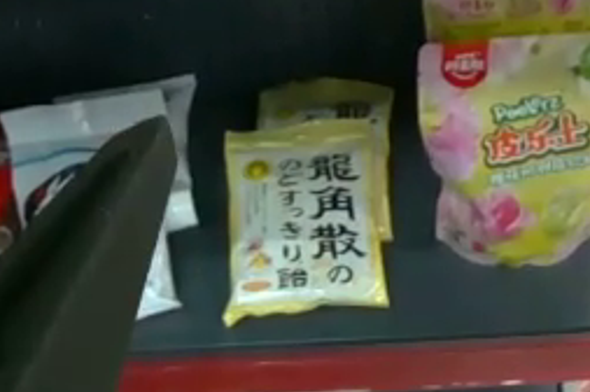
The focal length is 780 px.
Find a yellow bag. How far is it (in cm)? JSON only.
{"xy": [306, 248], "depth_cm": 63.3}
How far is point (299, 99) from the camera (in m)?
0.75
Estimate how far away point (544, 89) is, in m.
0.56
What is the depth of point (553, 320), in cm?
61.8
